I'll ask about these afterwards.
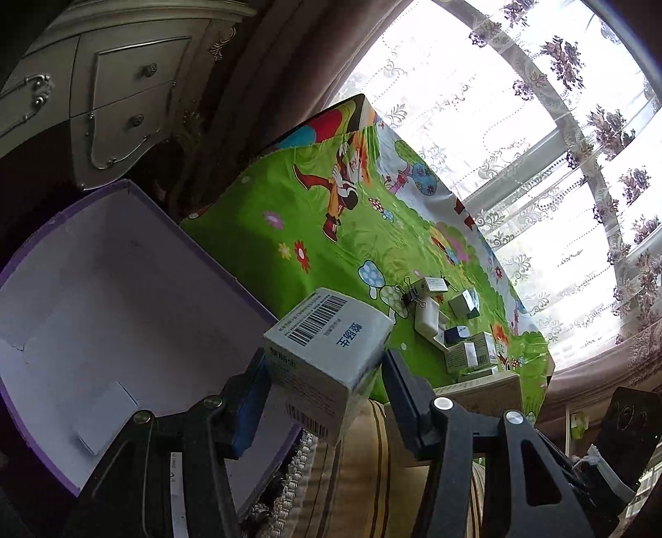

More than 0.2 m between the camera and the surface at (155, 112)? Yes.
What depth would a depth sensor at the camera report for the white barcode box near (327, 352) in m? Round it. 0.09
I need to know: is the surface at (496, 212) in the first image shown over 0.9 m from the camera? No.
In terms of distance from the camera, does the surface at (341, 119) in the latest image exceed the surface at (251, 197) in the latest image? Yes.
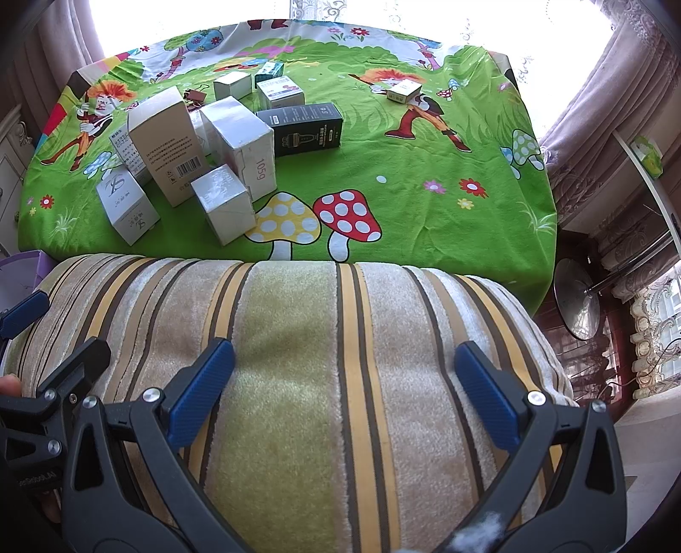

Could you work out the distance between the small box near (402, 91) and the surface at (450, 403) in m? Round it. 0.39
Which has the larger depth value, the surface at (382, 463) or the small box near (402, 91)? small box near (402, 91)
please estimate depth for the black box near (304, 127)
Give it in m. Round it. 0.23
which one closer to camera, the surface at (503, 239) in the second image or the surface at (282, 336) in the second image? surface at (282, 336) in the second image
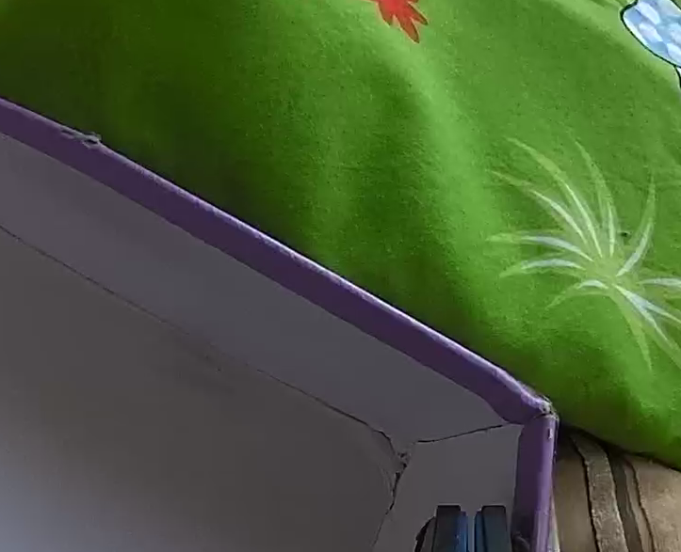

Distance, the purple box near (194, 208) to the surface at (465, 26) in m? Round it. 0.09
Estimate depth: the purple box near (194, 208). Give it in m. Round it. 0.12
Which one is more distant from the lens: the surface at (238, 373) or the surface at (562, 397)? surface at (238, 373)
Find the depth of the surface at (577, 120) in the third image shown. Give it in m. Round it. 0.15
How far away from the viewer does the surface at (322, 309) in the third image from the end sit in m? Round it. 0.11
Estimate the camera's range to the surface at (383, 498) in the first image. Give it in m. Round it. 0.14
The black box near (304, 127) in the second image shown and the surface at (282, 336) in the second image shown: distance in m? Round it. 0.20
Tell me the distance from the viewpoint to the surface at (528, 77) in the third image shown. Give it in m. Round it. 0.15
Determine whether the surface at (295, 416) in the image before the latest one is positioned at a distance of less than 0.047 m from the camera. No.
